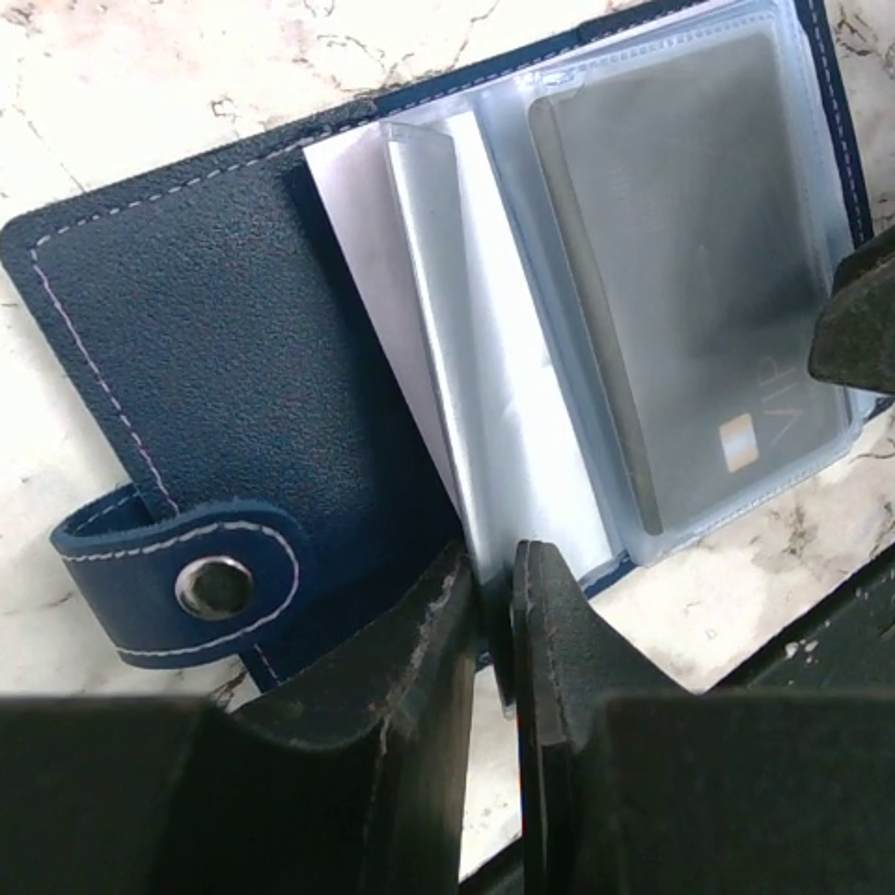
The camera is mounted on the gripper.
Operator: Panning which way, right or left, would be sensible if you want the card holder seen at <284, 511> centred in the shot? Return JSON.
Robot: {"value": "left"}
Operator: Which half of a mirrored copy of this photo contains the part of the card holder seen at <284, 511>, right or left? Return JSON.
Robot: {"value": "right"}
